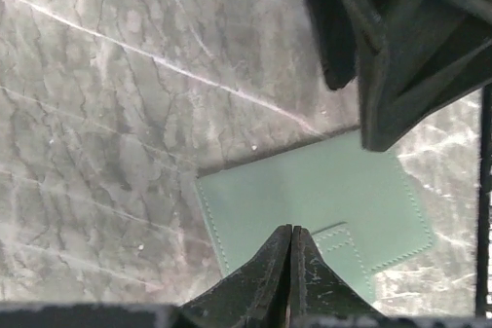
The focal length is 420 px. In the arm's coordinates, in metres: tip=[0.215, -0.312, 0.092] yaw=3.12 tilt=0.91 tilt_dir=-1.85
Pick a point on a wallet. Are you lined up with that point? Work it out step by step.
Wallet: at (332, 188)
Going straight down, the gripper lands at: (256, 218)
Offset right in the image ≈ 0.041 m
Offset up in the image ≈ 0.015 m
Image right, in the arm's axes = (cos(yaw), sin(yaw)) = (cos(3.12), sin(3.12)) = (-1.000, 0.022)
Image up, in the arm's axes = (-sin(yaw), cos(yaw)) = (-0.022, -1.000)
Move = offset right · image right + offset up · image up = 0.041 · (-1.000, 0.022) + 0.015 · (-0.022, -1.000) = (-0.041, -0.014) m
Goal = tip + move = (0.215, -0.312) + (-0.041, -0.014) = (0.174, -0.326) m
Distance to move = √((-0.041)² + (-0.014)²) = 0.043 m
Lined up (within 0.02 m)? 0.043 ≥ 0.02, so no
